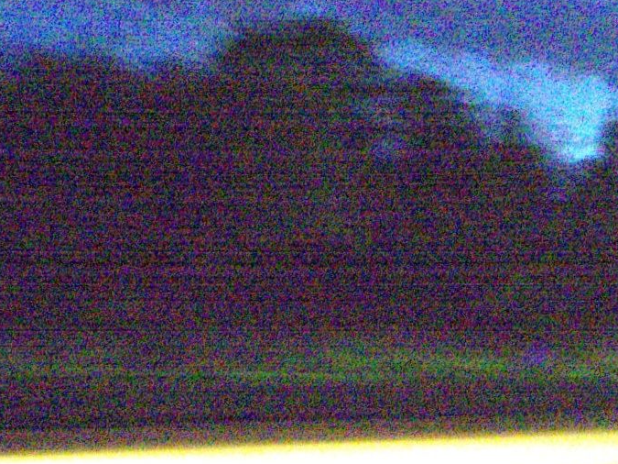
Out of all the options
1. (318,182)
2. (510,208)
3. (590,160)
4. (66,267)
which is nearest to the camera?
(66,267)

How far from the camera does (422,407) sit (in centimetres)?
869

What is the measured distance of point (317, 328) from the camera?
3501cm

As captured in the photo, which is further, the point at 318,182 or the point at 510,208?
the point at 510,208

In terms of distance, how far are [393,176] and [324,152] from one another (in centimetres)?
1110

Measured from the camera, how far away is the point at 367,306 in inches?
1457

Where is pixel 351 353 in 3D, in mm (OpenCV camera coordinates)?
(1599, 4447, 34163)

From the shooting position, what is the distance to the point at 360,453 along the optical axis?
7.54 meters

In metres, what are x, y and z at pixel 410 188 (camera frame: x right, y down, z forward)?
(4.64, -1.86, 42.42)

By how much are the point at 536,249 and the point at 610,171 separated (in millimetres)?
18955

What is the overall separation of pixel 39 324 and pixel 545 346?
23.1 m

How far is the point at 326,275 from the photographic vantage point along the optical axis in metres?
35.5

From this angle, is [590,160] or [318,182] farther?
[590,160]

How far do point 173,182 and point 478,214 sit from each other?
19894 millimetres

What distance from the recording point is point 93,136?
3074cm

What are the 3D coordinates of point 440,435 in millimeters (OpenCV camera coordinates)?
(1174, 1748, 7985)

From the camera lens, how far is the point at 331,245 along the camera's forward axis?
3553cm

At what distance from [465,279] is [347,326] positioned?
19.4 feet

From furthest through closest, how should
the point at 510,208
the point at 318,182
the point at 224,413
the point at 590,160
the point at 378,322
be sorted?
the point at 590,160 > the point at 510,208 > the point at 378,322 > the point at 318,182 > the point at 224,413

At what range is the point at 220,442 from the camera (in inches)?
268

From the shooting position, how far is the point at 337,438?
742cm

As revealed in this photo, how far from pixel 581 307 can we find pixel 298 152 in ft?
58.7

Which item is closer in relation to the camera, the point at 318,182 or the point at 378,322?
the point at 318,182
